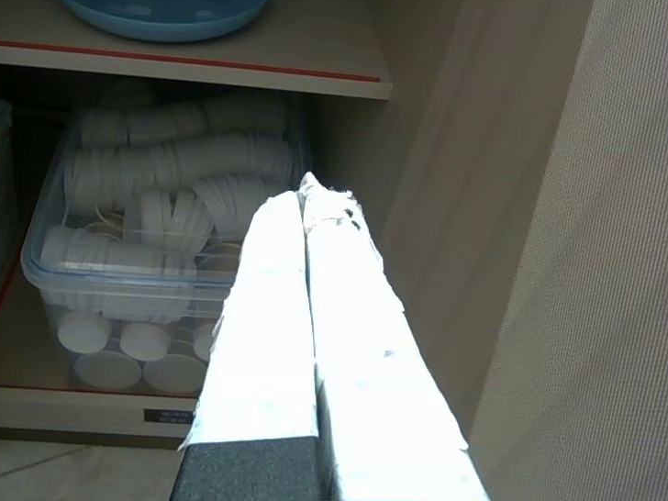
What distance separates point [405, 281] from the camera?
Looks like 450 mm.
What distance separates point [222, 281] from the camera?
Looks like 564 mm.
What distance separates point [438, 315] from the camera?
Looks like 400 mm.
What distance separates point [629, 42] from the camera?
Looks like 240 mm.
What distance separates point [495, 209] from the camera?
Looks like 334 mm.
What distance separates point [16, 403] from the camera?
Looks like 648 mm.
